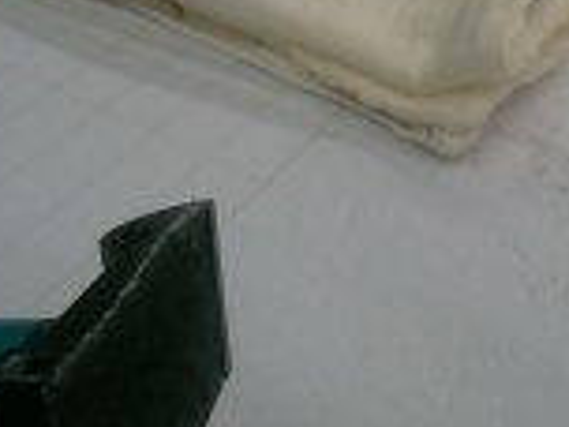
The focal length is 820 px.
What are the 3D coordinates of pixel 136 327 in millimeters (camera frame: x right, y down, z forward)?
(-14, 11, 83)

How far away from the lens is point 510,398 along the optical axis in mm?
158

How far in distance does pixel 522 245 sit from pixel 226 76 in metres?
0.105

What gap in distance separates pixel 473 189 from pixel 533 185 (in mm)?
15

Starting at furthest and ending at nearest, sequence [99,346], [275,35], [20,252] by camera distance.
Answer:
1. [275,35]
2. [20,252]
3. [99,346]

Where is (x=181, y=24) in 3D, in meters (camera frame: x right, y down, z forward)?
(-0.030, -0.059, 0.262)

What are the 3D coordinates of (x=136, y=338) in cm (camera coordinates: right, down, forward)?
(-1.4, 1.2, 8.3)

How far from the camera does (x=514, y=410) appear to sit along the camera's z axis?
0.514ft

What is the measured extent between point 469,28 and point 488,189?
0.042 metres

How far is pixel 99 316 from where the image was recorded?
0.078m

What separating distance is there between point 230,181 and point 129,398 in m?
0.136

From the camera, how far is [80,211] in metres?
0.213

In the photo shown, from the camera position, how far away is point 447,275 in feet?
0.601

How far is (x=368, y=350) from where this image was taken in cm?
17.2

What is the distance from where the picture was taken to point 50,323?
8.1 cm

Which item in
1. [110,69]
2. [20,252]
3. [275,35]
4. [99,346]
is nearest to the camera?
[99,346]

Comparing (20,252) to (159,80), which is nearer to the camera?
(20,252)

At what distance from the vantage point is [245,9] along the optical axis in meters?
0.237

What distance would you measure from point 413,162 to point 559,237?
4.4cm

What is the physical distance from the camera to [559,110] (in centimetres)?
21.8

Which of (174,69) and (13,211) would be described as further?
(174,69)

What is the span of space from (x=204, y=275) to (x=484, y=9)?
0.133 meters

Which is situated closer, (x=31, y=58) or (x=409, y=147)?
(x=409, y=147)
